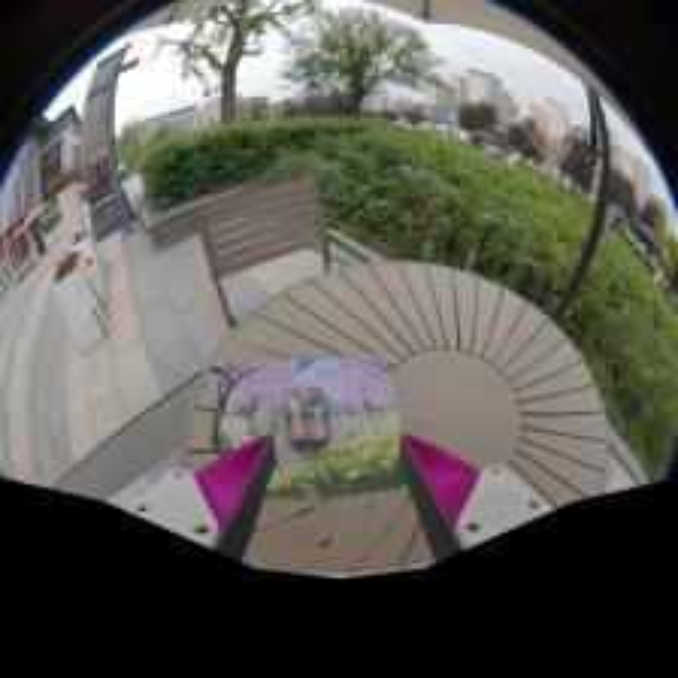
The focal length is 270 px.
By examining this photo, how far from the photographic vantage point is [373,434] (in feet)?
1.131

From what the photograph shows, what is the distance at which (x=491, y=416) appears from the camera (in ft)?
1.185

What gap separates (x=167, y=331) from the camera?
4.953 ft

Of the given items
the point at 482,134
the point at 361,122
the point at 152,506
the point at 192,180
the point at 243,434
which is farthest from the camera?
the point at 482,134

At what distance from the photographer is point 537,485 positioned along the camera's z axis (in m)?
0.266

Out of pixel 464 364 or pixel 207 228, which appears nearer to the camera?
pixel 464 364

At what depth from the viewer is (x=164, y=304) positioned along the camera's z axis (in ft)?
5.578

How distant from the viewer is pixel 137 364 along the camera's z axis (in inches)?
51.56

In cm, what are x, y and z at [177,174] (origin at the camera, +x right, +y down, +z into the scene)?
(-187.5, -189.4, 215.3)

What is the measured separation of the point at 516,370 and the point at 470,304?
193 millimetres

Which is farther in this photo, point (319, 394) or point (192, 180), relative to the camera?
point (192, 180)

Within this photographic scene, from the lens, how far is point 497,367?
42.7 centimetres

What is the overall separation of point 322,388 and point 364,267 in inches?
13.82

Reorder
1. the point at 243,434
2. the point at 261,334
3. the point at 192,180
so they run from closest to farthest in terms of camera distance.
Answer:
the point at 243,434 < the point at 261,334 < the point at 192,180

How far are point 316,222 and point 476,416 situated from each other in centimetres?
93.6

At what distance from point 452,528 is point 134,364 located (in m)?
1.839

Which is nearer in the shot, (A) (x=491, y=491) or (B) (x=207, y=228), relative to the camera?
(A) (x=491, y=491)

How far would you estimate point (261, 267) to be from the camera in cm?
202.9

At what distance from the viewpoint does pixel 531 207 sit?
1457 mm

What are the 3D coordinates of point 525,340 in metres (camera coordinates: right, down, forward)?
(0.407, 0.005, 0.476)

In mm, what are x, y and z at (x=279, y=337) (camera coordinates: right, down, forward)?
(-107, -1, 469)

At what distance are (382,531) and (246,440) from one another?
21.6cm

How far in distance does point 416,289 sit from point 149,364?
5.114 ft
